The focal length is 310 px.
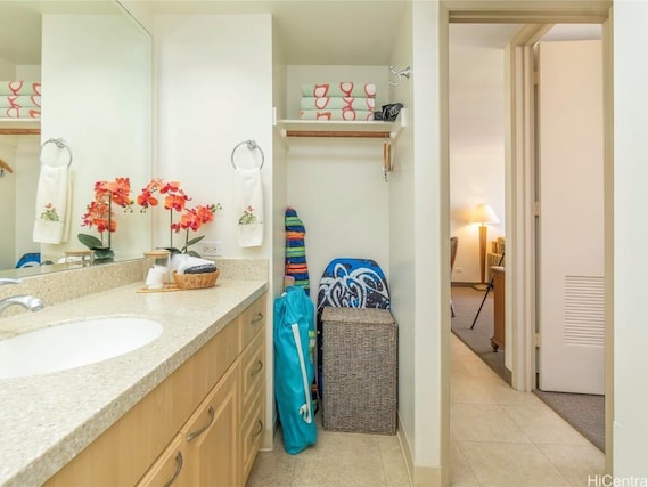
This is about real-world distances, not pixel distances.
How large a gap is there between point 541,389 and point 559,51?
7.96 ft

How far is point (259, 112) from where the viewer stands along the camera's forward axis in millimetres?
1757

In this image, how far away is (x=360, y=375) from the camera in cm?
185

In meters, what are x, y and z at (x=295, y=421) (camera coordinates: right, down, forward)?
(-0.16, 0.96, 1.68)

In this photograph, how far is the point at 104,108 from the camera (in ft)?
4.87

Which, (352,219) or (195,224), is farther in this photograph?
(352,219)

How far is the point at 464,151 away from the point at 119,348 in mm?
6663

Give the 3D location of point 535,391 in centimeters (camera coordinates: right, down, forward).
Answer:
(154, 108, 233)

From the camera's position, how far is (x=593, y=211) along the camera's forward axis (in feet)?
7.35

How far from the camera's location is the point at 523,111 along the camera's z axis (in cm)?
233

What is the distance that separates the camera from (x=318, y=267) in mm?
2320

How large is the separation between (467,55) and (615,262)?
2569 mm

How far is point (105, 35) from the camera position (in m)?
1.48

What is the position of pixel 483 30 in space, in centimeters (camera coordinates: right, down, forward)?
(112, -149, 223)

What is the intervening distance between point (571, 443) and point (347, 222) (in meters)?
1.83

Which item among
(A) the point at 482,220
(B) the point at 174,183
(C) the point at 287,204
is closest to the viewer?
(B) the point at 174,183

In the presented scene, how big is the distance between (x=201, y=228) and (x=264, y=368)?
86cm

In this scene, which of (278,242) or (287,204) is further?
(287,204)

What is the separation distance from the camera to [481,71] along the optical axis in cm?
287

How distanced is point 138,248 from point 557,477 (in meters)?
2.42

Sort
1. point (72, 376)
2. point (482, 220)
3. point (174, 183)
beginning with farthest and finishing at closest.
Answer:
point (482, 220) > point (174, 183) > point (72, 376)

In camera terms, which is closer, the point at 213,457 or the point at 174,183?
the point at 213,457

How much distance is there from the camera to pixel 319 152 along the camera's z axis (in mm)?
2277
